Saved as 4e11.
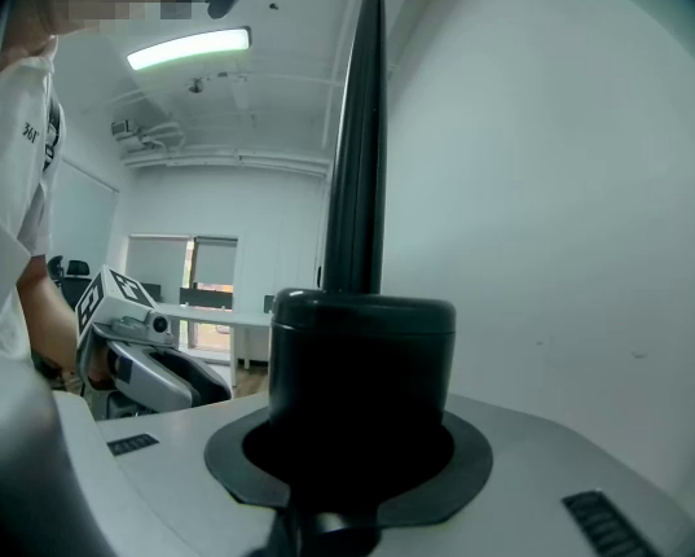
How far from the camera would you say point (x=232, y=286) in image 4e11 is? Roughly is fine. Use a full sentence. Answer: Point (x=232, y=286) in image 4e11 lies at roughly 2.6 m from the camera.
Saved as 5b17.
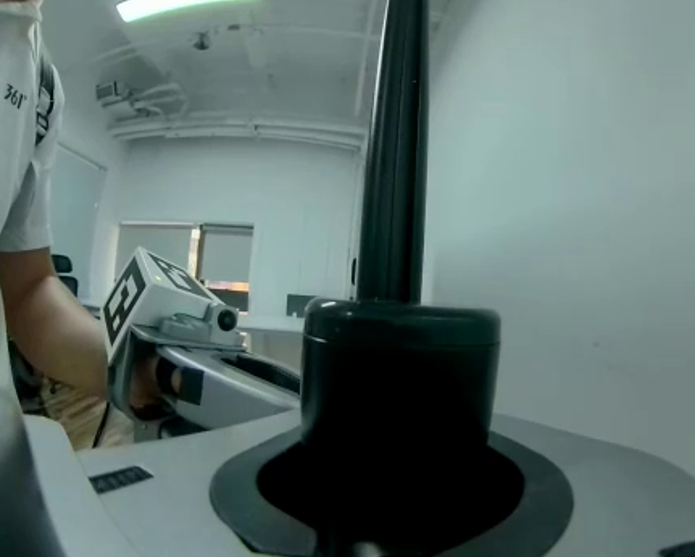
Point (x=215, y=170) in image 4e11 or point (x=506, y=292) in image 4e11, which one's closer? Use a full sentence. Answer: Between point (x=215, y=170) in image 4e11 and point (x=506, y=292) in image 4e11, the nearer to the camera turns out to be point (x=506, y=292) in image 4e11.
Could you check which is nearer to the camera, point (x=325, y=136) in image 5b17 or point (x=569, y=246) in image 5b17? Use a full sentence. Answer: Of point (x=325, y=136) in image 5b17 and point (x=569, y=246) in image 5b17, the lower depth value goes to point (x=569, y=246) in image 5b17.
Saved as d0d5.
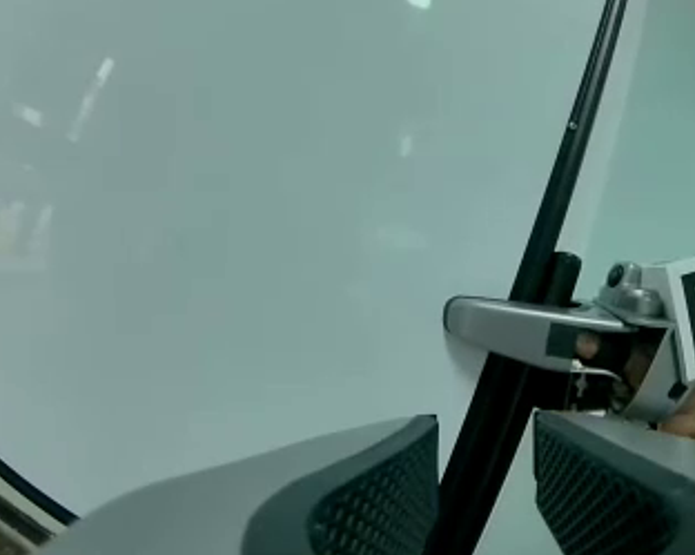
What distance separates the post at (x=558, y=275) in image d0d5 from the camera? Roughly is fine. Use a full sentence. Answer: The post at (x=558, y=275) in image d0d5 has a depth from the camera of 0.2 m.
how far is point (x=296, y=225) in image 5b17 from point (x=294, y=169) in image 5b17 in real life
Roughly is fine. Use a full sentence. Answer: The straight-line distance between point (x=294, y=169) in image 5b17 and point (x=296, y=225) in image 5b17 is 0.7 m.
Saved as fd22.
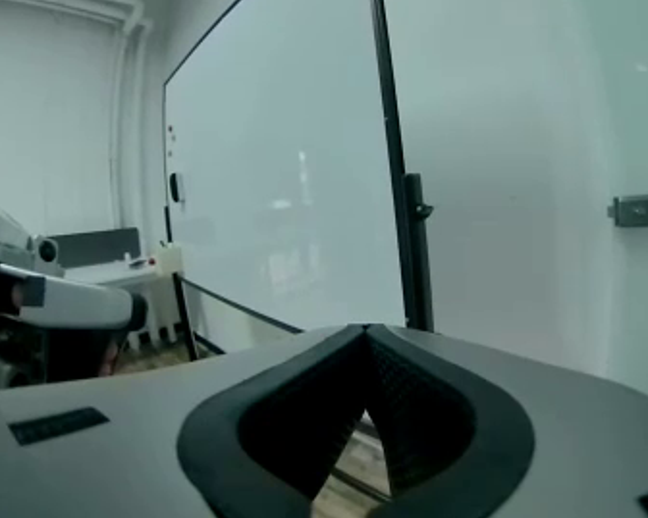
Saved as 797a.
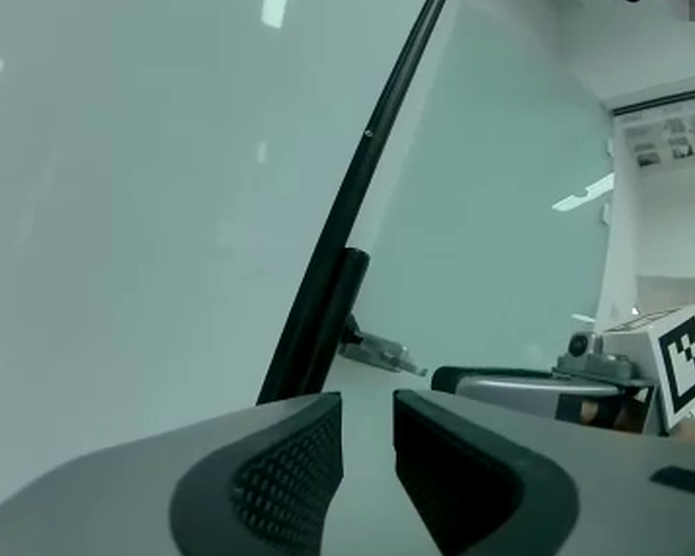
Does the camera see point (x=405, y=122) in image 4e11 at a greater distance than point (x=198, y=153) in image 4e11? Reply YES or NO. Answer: NO
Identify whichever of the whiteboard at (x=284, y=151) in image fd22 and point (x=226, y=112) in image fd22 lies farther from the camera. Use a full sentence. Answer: Comparing the whiteboard at (x=284, y=151) in image fd22 with point (x=226, y=112) in image fd22, the object at greater depth is point (x=226, y=112) in image fd22.
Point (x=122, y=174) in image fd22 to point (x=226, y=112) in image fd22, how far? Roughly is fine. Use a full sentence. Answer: The distance separating point (x=122, y=174) in image fd22 and point (x=226, y=112) in image fd22 is roughly 2.2 m.
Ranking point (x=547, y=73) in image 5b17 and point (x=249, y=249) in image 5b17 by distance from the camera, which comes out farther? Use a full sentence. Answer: Of point (x=547, y=73) in image 5b17 and point (x=249, y=249) in image 5b17, the one with the larger depth is point (x=249, y=249) in image 5b17.
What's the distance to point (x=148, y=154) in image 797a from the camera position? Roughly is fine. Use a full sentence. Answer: The depth at point (x=148, y=154) in image 797a is 0.6 m.
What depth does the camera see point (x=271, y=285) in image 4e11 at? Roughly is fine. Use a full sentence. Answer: The range from the camera to point (x=271, y=285) in image 4e11 is 2.7 m.
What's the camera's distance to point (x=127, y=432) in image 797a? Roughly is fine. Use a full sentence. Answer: Seen from the camera, point (x=127, y=432) in image 797a lies at a depth of 0.6 m.
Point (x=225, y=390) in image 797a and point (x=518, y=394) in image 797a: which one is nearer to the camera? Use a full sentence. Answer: Looking at point (x=225, y=390) in image 797a and point (x=518, y=394) in image 797a, what sits nearer the lens is point (x=518, y=394) in image 797a.
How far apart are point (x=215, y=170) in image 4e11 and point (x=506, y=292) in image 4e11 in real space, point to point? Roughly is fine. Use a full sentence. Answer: The real-world distance between point (x=215, y=170) in image 4e11 and point (x=506, y=292) in image 4e11 is approximately 3.8 m.
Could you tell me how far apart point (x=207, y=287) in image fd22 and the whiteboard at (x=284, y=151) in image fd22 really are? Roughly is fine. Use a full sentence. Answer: Going straight from point (x=207, y=287) in image fd22 to the whiteboard at (x=284, y=151) in image fd22 covers 0.7 m.
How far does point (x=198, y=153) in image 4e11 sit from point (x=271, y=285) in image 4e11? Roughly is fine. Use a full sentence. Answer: The vector from point (x=271, y=285) in image 4e11 to point (x=198, y=153) in image 4e11 has a length of 2.2 m.
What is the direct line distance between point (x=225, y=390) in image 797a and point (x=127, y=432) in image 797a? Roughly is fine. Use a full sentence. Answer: Point (x=225, y=390) in image 797a and point (x=127, y=432) in image 797a sit about 0.3 m from each other.
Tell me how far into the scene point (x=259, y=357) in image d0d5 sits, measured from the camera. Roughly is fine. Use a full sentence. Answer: Seen from the camera, point (x=259, y=357) in image d0d5 lies at a depth of 0.2 m.
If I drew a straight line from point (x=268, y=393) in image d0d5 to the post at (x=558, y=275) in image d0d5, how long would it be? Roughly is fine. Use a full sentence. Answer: As the crow flies, point (x=268, y=393) in image d0d5 to the post at (x=558, y=275) in image d0d5 is 0.2 m.
